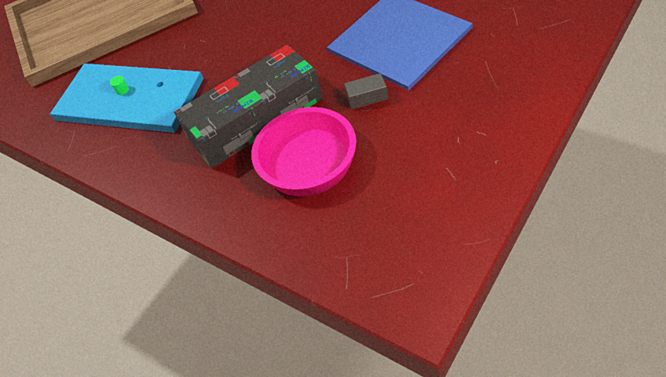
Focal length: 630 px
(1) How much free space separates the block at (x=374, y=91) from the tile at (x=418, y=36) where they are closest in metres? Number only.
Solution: 0.007
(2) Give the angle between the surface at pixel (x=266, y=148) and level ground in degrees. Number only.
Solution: 70
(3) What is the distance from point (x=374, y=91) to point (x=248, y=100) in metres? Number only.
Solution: 0.098
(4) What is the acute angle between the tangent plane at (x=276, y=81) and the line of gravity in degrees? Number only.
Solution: 90
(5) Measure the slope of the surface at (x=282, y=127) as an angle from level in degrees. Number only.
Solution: 71
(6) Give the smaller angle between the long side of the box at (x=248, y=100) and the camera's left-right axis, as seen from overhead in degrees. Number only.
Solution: 35
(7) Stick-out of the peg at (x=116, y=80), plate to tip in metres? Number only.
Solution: 0.012
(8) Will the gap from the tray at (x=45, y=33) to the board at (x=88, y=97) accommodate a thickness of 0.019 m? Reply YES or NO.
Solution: NO
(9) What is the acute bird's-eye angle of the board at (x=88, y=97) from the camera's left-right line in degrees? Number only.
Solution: 15
